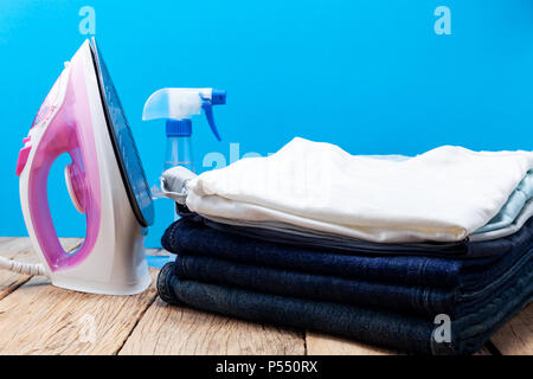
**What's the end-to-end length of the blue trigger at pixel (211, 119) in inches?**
Maybe 2.0 in.

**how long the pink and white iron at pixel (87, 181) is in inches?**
11.2 in, roughly.

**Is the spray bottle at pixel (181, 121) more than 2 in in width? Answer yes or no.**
Yes.

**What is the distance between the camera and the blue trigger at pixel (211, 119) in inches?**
Roughly 45.1 in from the viewpoint.

